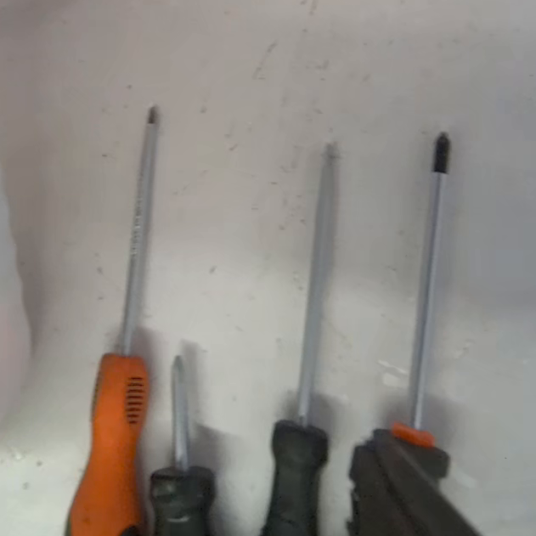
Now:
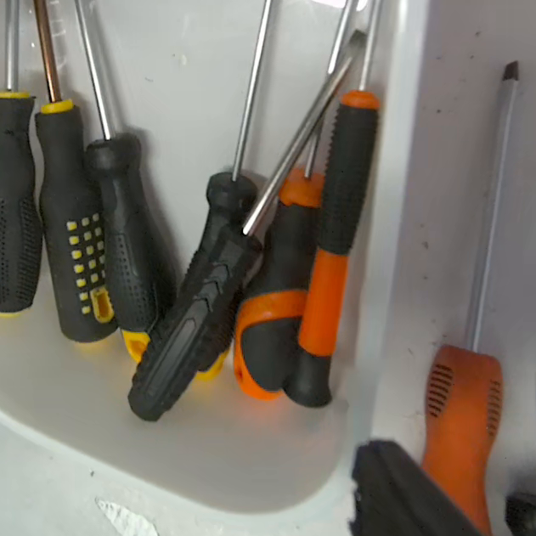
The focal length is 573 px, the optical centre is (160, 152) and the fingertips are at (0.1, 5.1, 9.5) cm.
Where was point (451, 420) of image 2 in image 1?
[97, 416]
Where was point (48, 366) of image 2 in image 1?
out of view
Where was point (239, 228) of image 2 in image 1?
out of view
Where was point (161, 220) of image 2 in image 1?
out of view
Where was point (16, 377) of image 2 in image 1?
out of view
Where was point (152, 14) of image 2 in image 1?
out of view
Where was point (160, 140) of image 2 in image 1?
out of view
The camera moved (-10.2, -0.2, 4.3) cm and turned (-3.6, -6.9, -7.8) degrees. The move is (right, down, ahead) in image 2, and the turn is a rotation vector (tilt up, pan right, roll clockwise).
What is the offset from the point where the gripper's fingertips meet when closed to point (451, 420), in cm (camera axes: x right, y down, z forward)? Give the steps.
Match in image 1: (97, 416)
Lens distortion: small
Corrected for the turn = (97, 416) rotated by (3.6, 6.9, 7.8) degrees = (135, 365)
Disparity in x = 135 - 451 = -316 px
Pixels from centre = 135 - 160 = -25 px
Depth = (focal length * move right - pixels from centre * move ahead) / disparity = (573 * (-10.2) - (-25) * 4.3) / (-316) = (-5844.6 - (-107.5)) / (-316) = -5737.1 / (-316) = 18.2 cm
Right of the camera ~ 9.3 cm
Down from the camera ~ 7.9 cm
From the fingertips = (right, down, depth) - fingertips = (9.3, 7.9, 18.2) - (0.1, 5.1, 9.5) = (9.2, 2.8, 8.7) cm
If I closed now, would that point be between the fingertips? no
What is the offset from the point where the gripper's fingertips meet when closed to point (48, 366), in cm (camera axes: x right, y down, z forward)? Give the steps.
Match in image 1: out of view, so can't triangulate
Estimated depth ~ 23.0 cm
Right of the camera ~ -4.5 cm
Down from the camera ~ 8.0 cm
From the fingertips = (right, down, depth) - fingertips = (-4.5, 8.0, 23.0) - (0.1, 5.1, 9.5) = (-4.6, 2.9, 13.5) cm
If I closed now, would that point be between the fingertips? no
